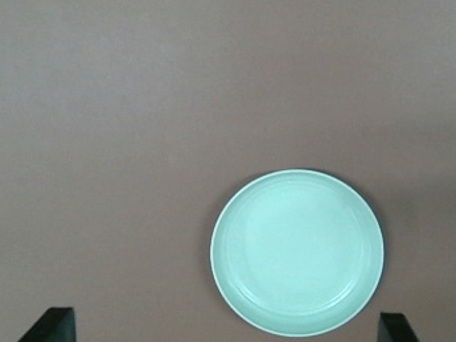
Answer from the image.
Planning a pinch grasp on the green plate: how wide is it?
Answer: Width-wise, the green plate comes in at 7.8 in.
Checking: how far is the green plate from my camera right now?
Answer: The green plate is at a depth of 24.0 in.
